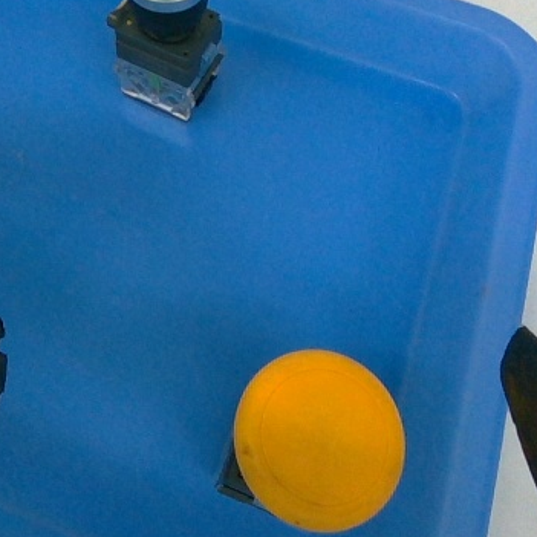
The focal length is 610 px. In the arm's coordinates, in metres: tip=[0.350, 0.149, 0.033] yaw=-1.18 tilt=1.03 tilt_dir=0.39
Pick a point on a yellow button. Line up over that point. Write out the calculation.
Yellow button: at (315, 441)
Going straight down, the gripper lands at: (235, 408)
Offset right in the picture ≈ 0.019 m
Offset up in the picture ≈ -0.007 m
Picture right, in the arm's axes = (cos(yaw), sin(yaw)) = (cos(-1.18), sin(-1.18)) = (0.381, -0.925)
Picture up, in the arm's axes = (-sin(yaw), cos(yaw)) = (0.925, 0.381)
Move = offset right · picture right + offset up · picture up = 0.019 · (0.381, -0.925) + (-0.007) · (0.925, 0.381) = (0.001, -0.020) m
New position = tip + move = (0.350, 0.149) + (0.001, -0.020) = (0.351, 0.129) m
Length of the move = √(0.001² + (-0.020)²) = 0.02002 m
Already lined up (within 0.02 m)? 0.02002 ≥ 0.02, so no
